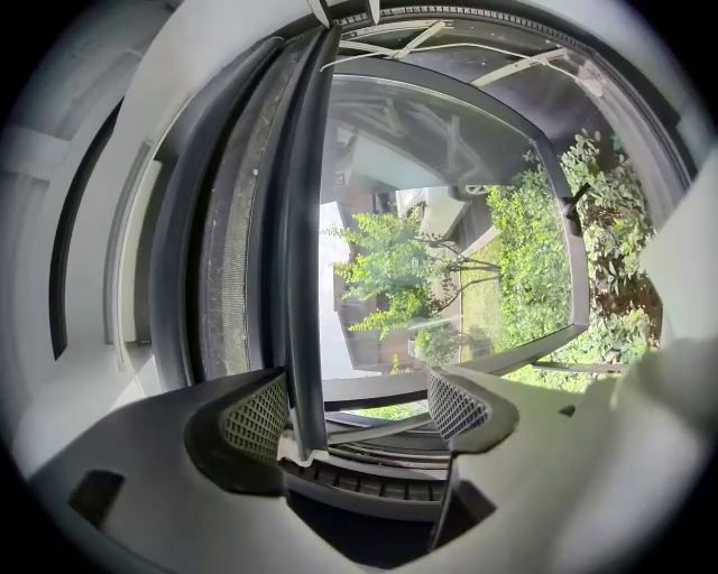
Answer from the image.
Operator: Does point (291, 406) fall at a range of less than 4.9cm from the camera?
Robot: No
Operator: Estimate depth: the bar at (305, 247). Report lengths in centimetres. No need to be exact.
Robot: Approximately 10cm
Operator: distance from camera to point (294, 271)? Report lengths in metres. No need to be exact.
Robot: Approximately 0.10m
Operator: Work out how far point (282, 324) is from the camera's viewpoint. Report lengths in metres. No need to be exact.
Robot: Approximately 0.10m
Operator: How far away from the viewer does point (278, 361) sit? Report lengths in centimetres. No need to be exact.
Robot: Approximately 10cm
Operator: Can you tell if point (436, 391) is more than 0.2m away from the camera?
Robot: No
